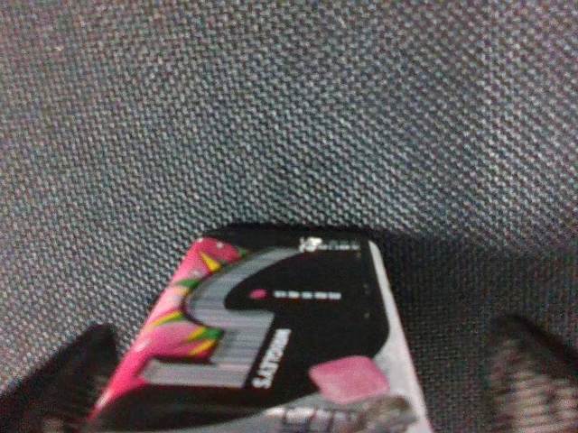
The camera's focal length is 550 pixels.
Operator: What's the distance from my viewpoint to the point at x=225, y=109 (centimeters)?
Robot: 12.0
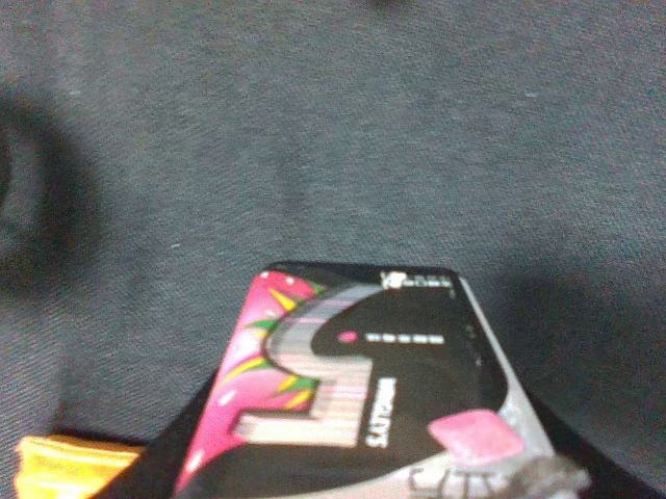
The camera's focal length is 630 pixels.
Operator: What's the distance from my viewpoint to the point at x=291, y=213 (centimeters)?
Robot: 24.8
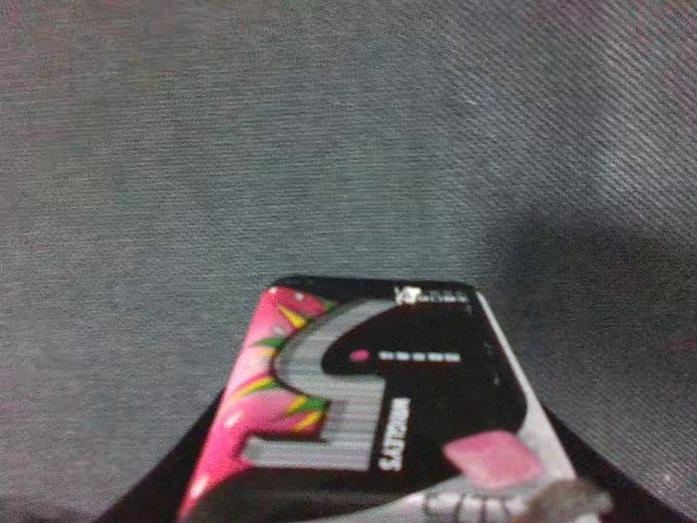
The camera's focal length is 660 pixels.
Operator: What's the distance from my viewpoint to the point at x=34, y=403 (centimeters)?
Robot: 24.1
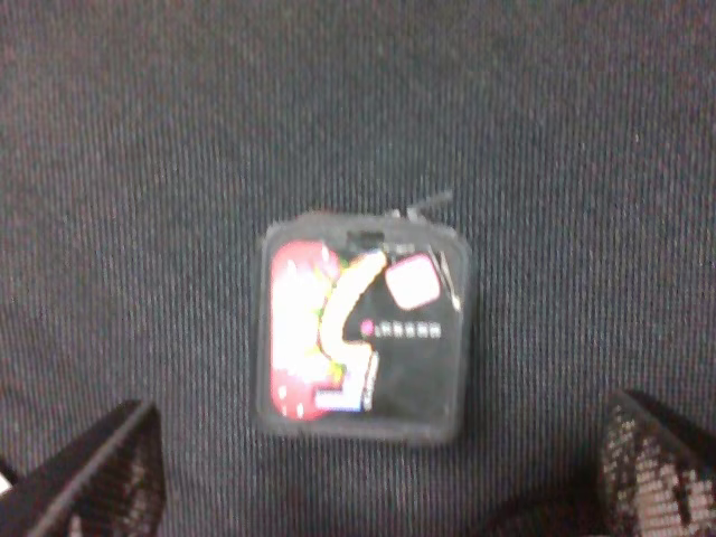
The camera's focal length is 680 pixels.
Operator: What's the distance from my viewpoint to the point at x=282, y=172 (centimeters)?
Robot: 20.2
